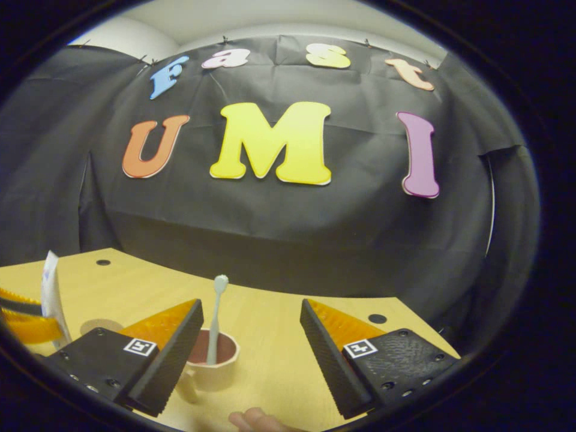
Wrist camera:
Between pixel <258, 342> and pixel <378, 245>, which is at greater depth?
pixel <378, 245>
what is distance of pixel <277, 203> to the camera
around 52.1 cm
How far does pixel <258, 342> sit from pixel <277, 203>?
around 39.0 cm
Checking: how far is pixel <167, 149> from my camera right now?
around 55.9 cm
